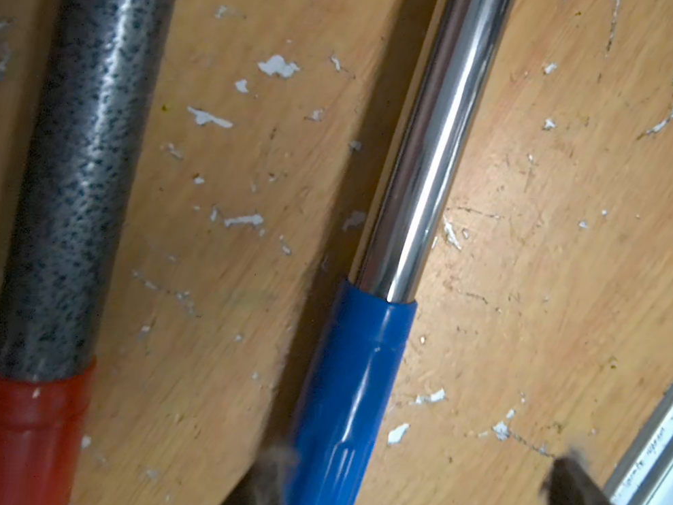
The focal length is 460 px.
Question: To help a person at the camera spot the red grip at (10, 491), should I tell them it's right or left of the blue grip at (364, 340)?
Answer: Left

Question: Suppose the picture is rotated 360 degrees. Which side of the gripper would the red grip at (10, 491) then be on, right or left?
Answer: Left

